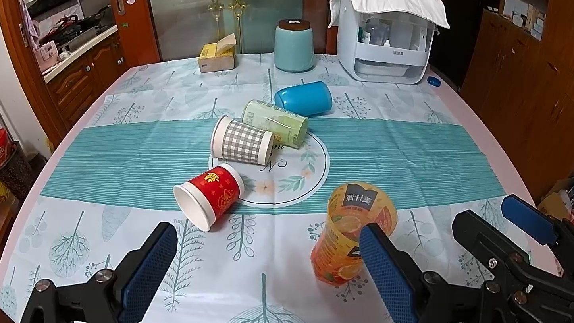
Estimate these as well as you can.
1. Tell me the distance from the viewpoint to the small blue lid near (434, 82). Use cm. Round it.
around 62 cm
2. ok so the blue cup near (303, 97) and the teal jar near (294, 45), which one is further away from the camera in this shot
the teal jar
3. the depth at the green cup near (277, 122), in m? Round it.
around 0.40 m
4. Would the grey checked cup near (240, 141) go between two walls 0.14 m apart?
yes
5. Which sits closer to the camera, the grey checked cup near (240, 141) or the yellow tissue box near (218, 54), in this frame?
the grey checked cup
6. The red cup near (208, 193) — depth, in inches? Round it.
around 12 in
